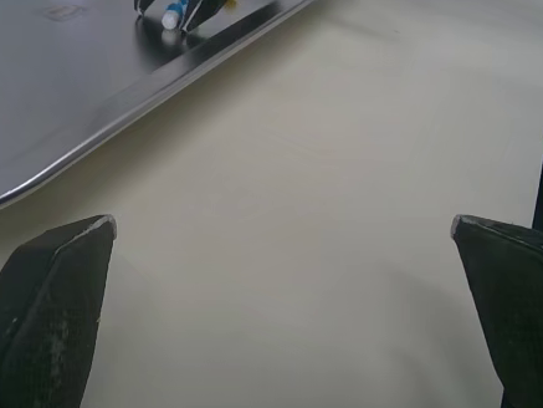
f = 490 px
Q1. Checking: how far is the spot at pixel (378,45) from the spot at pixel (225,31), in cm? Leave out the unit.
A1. 9.9

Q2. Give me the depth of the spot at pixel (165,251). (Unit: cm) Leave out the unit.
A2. 13.2

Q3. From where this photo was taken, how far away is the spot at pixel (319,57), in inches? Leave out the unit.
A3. 9.0

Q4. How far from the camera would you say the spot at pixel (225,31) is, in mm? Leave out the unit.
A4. 183

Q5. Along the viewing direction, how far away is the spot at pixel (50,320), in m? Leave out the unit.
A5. 0.067

